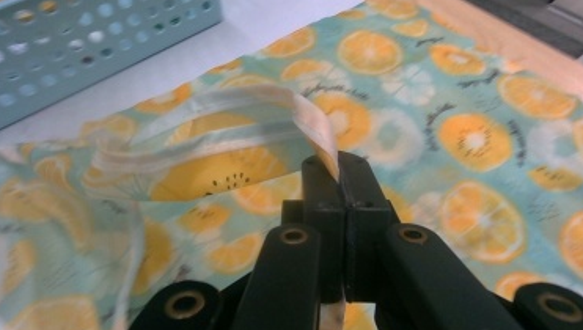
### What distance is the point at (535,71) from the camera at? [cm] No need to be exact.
29

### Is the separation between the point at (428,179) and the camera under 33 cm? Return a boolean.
true

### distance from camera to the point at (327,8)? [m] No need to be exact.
0.32

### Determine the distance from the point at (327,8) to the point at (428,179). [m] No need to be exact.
0.20

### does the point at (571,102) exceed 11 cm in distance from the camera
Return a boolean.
true

